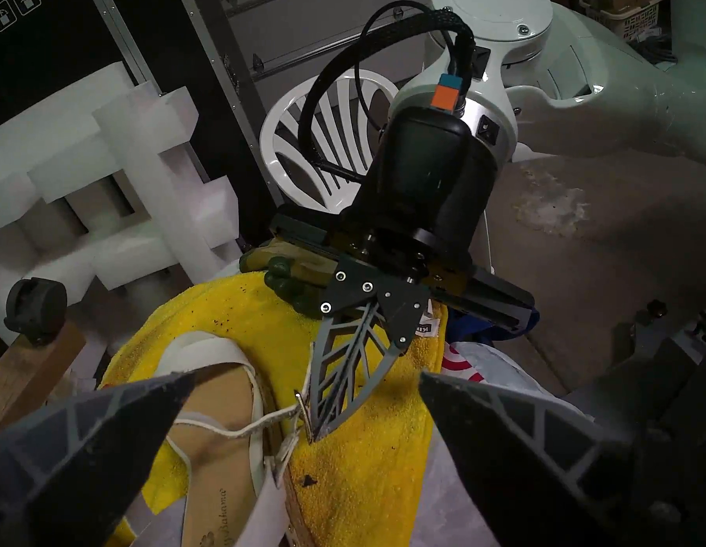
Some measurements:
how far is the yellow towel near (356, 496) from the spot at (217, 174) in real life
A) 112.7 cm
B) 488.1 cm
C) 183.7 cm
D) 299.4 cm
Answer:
A
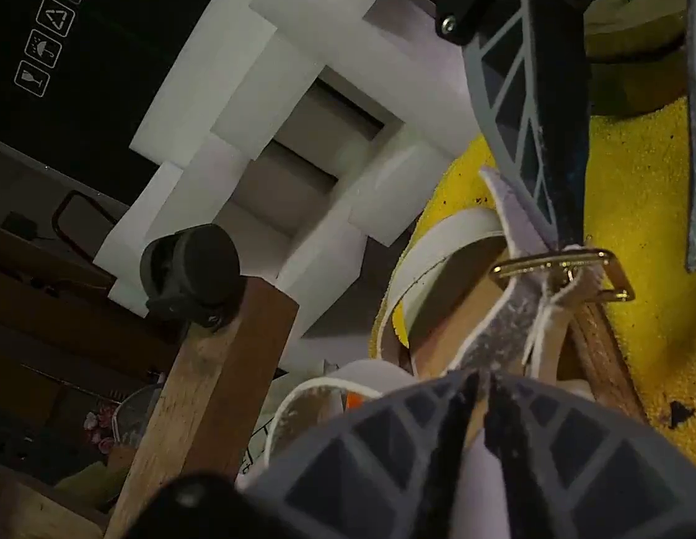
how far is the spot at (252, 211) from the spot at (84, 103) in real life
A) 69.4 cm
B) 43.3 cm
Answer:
B
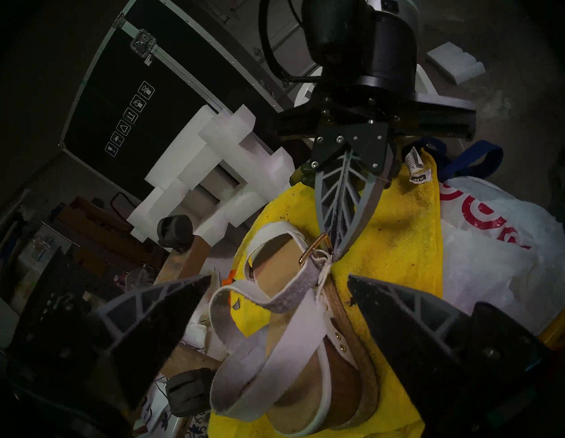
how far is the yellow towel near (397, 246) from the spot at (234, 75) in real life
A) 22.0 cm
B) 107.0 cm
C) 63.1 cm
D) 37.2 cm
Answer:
B
